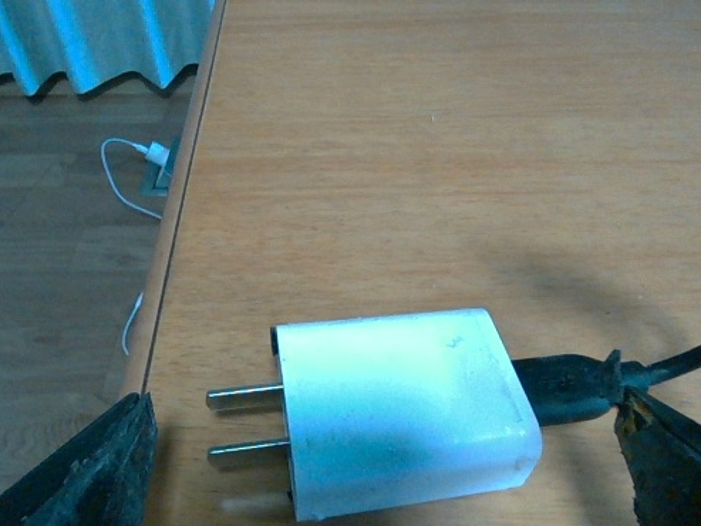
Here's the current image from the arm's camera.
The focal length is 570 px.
more remote of the surface at (568,127) and the surface at (535,299) - The surface at (568,127)
camera depth of the surface at (670,115) - 24 cm
depth of the surface at (341,373) - 11 cm
